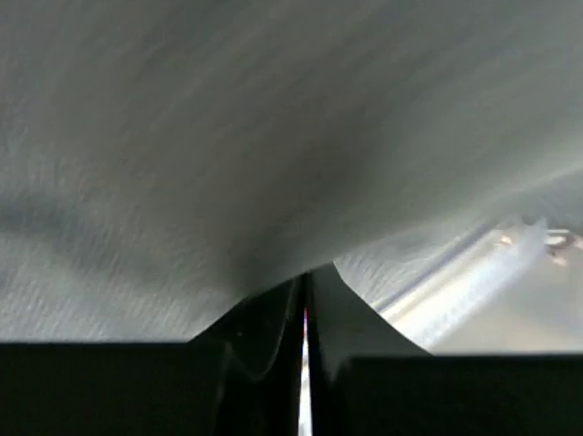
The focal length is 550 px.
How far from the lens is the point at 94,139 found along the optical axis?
15.2 cm

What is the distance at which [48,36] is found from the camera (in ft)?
0.426

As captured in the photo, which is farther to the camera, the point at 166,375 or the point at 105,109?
the point at 105,109

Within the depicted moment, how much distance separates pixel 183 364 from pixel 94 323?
16.0 centimetres

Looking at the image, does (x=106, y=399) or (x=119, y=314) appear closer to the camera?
(x=106, y=399)

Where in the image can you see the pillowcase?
(201, 55)

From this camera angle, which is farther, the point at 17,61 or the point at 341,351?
the point at 17,61

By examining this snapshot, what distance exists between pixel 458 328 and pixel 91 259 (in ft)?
1.006

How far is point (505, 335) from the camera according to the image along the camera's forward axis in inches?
19.32

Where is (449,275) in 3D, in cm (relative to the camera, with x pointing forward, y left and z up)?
(36.2, -10.5, -3.8)

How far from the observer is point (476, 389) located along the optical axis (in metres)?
0.033

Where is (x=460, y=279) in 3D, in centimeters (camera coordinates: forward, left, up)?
(37.8, -11.7, -4.2)

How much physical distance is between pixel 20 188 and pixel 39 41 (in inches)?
1.59

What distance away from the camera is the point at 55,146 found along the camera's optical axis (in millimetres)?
147

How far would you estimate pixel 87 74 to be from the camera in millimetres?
140

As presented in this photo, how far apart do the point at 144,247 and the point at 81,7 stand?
0.078m

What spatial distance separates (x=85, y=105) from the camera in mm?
145

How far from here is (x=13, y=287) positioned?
0.158m
